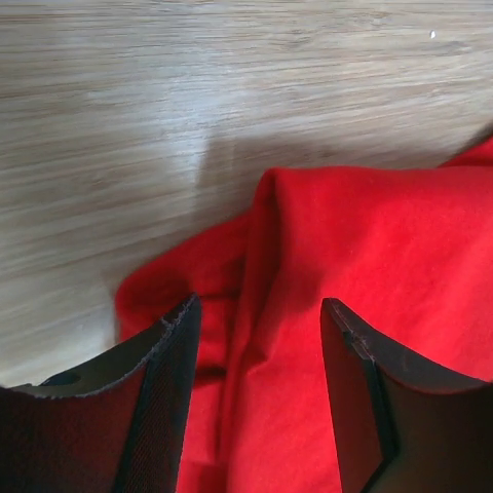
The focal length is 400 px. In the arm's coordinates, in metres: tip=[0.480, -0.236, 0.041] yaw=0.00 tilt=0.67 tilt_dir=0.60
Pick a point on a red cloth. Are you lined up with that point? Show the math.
Red cloth: pixel (431, 252)
Where the gripper would land if lowered straight down: (263, 298)
Error right in the image: about 0.087 m
Error up in the image: about -0.004 m
Image right, in the arm's axes = (cos(yaw), sin(yaw)) = (cos(0.00), sin(0.00)) = (1.000, 0.000)
Image up, in the arm's axes = (-sin(yaw), cos(yaw)) = (0.000, 1.000)
Move = error right * image right + error up * image up = 0.087 * (1.000, 0.000) + (-0.004) * (0.000, 1.000) = (0.087, -0.004) m
Goal = tip + move = (0.480, -0.236) + (0.087, -0.004) = (0.567, -0.240) m
Length of the move = sqrt(0.087^2 + (-0.004)^2) = 0.087 m
Lined up (within 0.02 m)? 0.087 >= 0.02, so no
